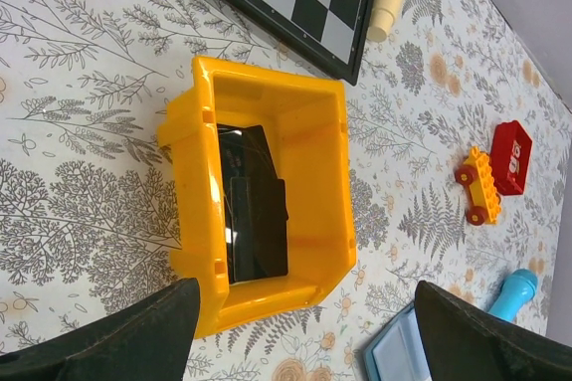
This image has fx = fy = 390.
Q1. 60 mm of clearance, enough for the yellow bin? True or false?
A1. False

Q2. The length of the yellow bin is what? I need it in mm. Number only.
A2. 179

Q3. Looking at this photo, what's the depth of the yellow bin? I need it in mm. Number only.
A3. 325

